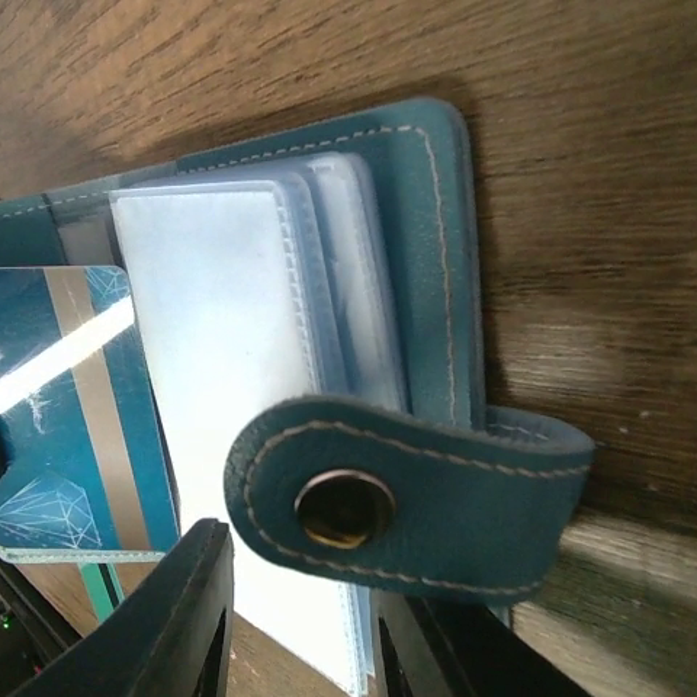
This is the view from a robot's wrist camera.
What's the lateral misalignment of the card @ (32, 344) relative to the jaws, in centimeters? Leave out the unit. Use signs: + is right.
-6.0
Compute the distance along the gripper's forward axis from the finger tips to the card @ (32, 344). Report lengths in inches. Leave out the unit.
1.6
